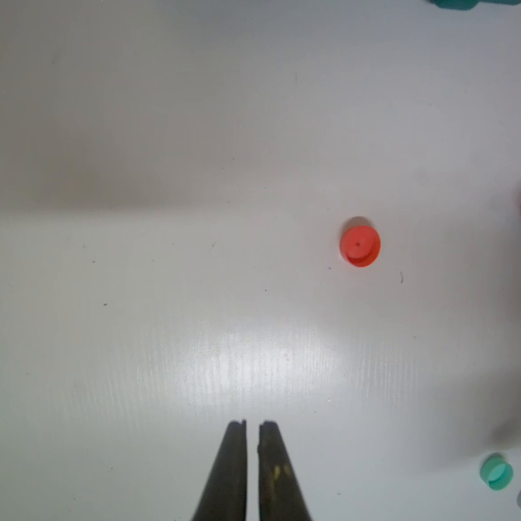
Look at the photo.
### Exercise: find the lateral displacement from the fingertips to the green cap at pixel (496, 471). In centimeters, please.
21.6 centimeters right

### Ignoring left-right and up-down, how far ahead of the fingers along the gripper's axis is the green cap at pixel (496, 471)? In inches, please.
3.8 inches

